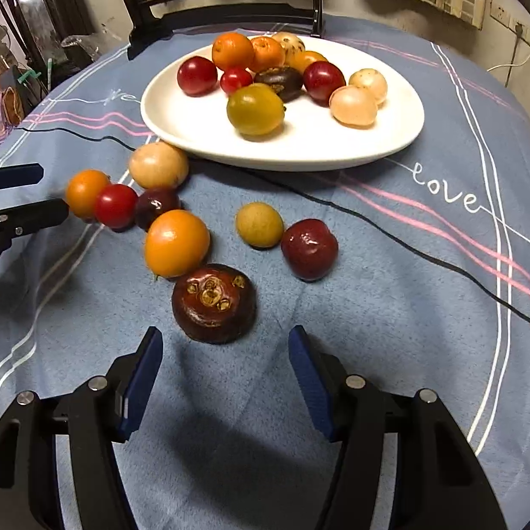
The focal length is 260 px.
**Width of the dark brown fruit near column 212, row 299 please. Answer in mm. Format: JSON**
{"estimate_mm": 42}

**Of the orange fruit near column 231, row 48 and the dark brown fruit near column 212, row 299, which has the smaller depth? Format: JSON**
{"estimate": "dark brown fruit"}

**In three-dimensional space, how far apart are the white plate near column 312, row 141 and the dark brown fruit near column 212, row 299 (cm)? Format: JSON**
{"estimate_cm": 13.9}

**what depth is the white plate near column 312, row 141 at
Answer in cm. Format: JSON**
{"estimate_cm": 17.4}

